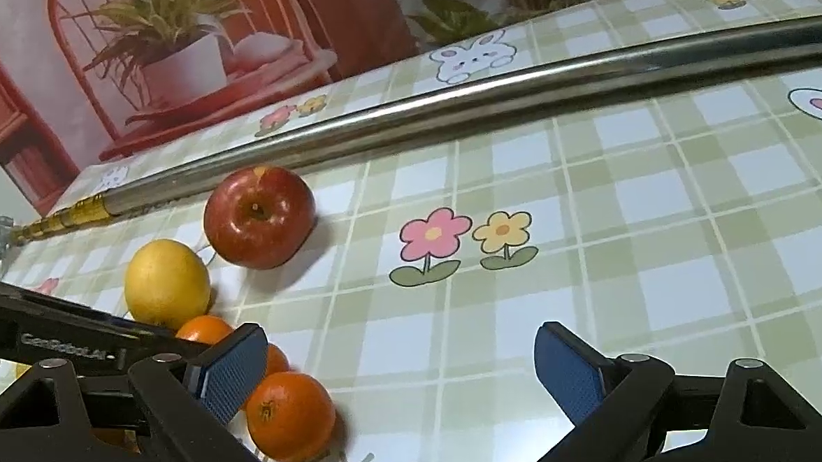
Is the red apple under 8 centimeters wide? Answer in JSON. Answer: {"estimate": true}
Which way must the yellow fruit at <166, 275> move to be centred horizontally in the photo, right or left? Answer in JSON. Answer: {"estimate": "right"}
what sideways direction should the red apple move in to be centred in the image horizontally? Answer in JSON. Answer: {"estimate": "right"}
